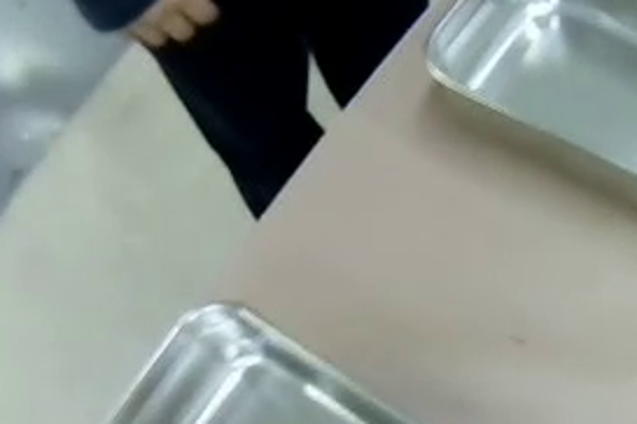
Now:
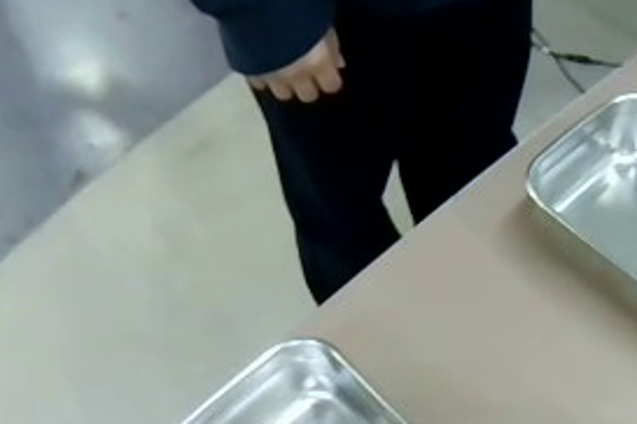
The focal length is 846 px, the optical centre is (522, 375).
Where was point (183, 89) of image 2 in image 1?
[98, 57]
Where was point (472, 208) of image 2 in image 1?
[379, 104]
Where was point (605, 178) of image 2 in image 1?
[524, 35]
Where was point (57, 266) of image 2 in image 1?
[15, 270]
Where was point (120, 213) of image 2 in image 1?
[64, 199]
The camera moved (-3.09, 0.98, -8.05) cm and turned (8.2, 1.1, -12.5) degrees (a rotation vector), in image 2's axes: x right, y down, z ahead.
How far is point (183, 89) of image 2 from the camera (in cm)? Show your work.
Match in image 1: (98, 57)
Lens distortion: too large to triangulate
Estimated depth ≈ 177.8 cm
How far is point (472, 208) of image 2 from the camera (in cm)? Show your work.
Match in image 1: (379, 104)
Lens distortion: too large to triangulate
Estimated depth ≈ 58.6 cm
